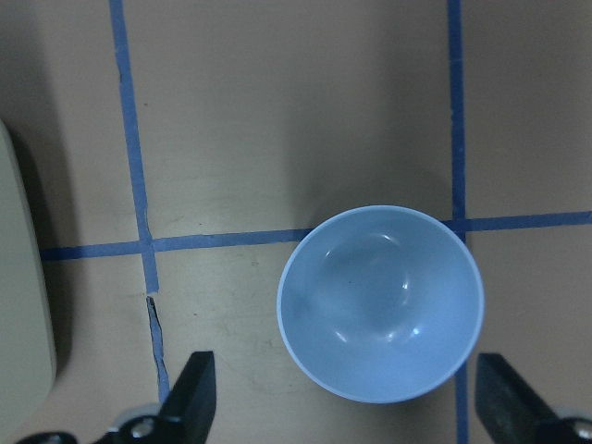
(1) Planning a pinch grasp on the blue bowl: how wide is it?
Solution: Edge to edge, the blue bowl spans 0.134 m.
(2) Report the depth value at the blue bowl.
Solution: The camera depth at the blue bowl is 0.326 m.
